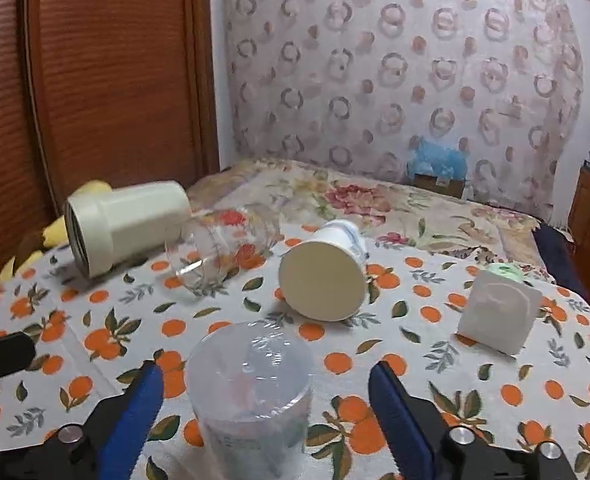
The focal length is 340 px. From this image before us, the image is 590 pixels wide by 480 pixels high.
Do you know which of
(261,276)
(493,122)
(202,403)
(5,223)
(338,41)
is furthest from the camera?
(338,41)

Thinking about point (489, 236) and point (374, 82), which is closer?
point (489, 236)

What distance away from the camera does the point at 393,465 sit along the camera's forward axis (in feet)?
0.517

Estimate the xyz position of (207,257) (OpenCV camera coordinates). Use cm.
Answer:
(-7.5, 1.5, 28.4)

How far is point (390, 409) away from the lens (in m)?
0.091

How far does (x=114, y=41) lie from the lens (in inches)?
32.94

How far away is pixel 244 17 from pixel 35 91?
69.48 inches

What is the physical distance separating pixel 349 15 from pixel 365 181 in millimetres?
1192

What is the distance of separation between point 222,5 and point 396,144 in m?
1.552

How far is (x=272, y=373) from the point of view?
126 mm

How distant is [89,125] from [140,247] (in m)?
0.770

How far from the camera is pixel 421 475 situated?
0.204 feet

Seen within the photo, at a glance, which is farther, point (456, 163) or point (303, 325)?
point (456, 163)

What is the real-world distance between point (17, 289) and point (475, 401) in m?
0.478

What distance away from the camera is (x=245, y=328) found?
0.147m

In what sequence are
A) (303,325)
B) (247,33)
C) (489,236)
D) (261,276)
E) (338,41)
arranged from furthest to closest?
(247,33)
(338,41)
(489,236)
(261,276)
(303,325)

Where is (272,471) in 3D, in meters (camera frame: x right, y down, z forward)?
(-0.009, 0.108, 0.130)

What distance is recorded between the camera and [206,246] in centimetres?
28.4

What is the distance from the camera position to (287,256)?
0.858 feet

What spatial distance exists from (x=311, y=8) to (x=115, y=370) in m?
2.253

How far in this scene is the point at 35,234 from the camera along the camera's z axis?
51.6 cm

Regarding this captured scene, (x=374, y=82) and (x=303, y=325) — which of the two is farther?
(x=374, y=82)

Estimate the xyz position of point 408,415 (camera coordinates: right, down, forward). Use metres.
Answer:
(0.033, 0.048, 0.081)
